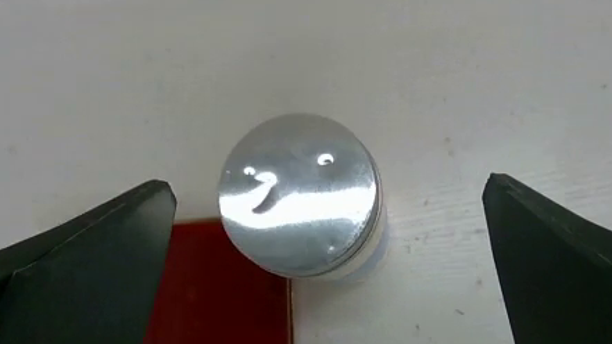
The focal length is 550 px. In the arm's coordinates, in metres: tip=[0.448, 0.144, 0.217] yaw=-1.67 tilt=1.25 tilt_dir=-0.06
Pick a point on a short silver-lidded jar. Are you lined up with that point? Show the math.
Short silver-lidded jar: pixel (301, 192)
Going straight down, the gripper lands at: (348, 221)
Error right in the image ≈ -0.016 m
Error up in the image ≈ 0.010 m
Image right, in the arm's axes = (cos(yaw), sin(yaw)) = (cos(-1.67), sin(-1.67)) = (-0.099, -0.995)
Image up, in the arm's axes = (-sin(yaw), cos(yaw)) = (0.995, -0.099)
Move = error right × image right + error up × image up = -0.016 × (-0.099, -0.995) + 0.010 × (0.995, -0.099) = (0.012, 0.015) m
Target = tip + move = (0.448, 0.144) + (0.012, 0.015) = (0.460, 0.159) m
Length of the move = √(0.012² + 0.015²) = 0.019 m
Lined up (within 0.02 m)? 0.019 < 0.02, so yes
